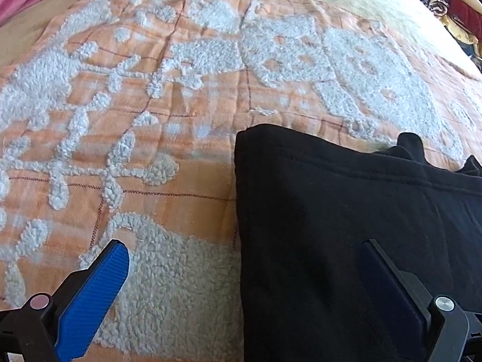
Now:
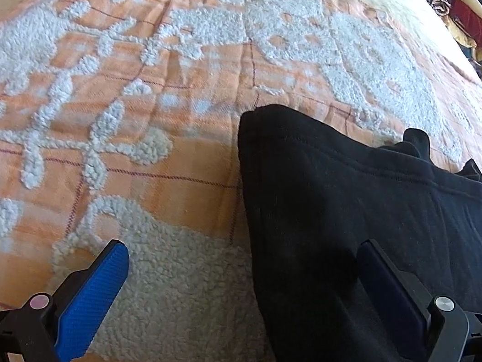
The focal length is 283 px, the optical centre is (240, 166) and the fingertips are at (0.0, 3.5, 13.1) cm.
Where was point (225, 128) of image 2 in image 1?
[225, 148]
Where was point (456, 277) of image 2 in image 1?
[456, 270]
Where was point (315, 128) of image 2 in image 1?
[300, 141]
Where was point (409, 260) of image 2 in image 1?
[403, 256]
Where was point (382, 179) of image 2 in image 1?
[371, 183]
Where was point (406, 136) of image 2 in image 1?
[400, 140]
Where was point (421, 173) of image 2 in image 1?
[413, 174]
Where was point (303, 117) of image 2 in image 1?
[291, 133]
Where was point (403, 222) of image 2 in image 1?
[394, 221]
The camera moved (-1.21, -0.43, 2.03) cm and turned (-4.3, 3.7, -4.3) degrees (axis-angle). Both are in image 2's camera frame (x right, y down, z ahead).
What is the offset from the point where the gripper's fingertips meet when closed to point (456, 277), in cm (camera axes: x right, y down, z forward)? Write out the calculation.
Same point in image 1: (456, 270)
Lens distortion: too large to triangulate
Depth ~ 14.5 cm
Right of the camera ~ 15.3 cm
Down from the camera ~ 7.9 cm
From the fingertips = (right, down, depth) - fingertips = (15.3, 7.9, 14.5) - (0.0, 3.5, 13.1) = (15.3, 4.4, 1.4) cm
Would the fingertips close on that exact spot? no
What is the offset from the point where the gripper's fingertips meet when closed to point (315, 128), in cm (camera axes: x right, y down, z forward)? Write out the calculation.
Same point in image 1: (300, 141)
Lens distortion: small
With the camera's turn undone = (300, 141) rotated by (4.3, -3.7, 4.3) degrees = (284, 124)
Parallax in x = 284 - 315 = -31 px
Pixels from centre = 284 - 240 = 44 px
Depth = (focal length * move right - pixels from centre * move ahead) / parallax = (283 * (-1.21) - 44 * 2.03) / (-31) = (-342.43 - 89.32) / (-31) = -431.75 / (-31) = 13.9 cm
Right of the camera = (x - centre x) * depth / focal length = (315 - 240) * 13.9 / 283 = 3.7 cm
Down from the camera = (y - centre y) * depth / focal length = (128 - 166) * 13.9 / 283 = -1.9 cm
From the fingertips = (right, down, depth) - fingertips = (3.7, -1.9, 13.9) - (0.0, 3.5, 13.1) = (3.7, -5.4, 0.8) cm
Would the fingertips close on that exact spot? no
